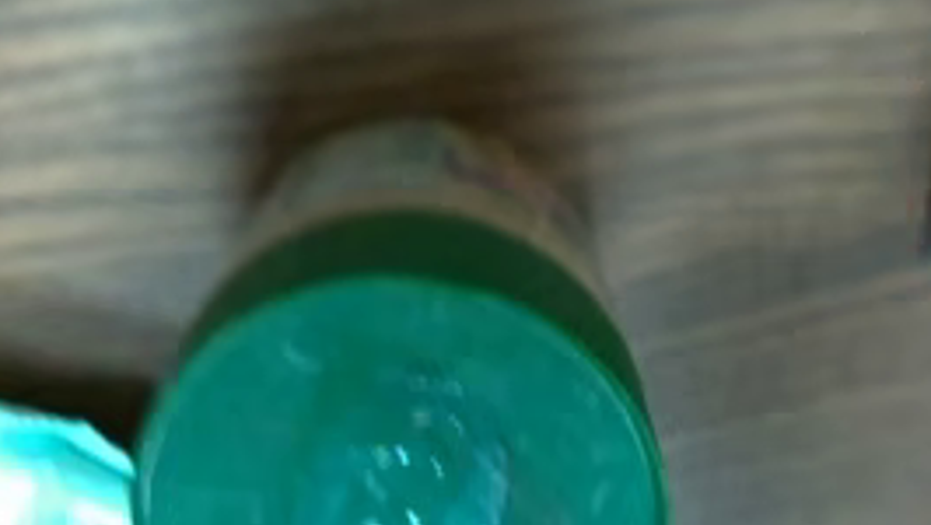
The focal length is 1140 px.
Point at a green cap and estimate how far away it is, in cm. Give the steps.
Position in the image: (397, 449)
Opposite edges: (138, 481), (659, 481)
Apparent size = 659 - 138 = 521 px
Real size ≈ 6.1 cm
Depth = focal length · real size / apparent size = 1140 · 6.1 / 521 = 13.3 cm
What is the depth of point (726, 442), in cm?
22.2
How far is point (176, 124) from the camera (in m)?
0.212
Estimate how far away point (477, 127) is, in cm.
21.0
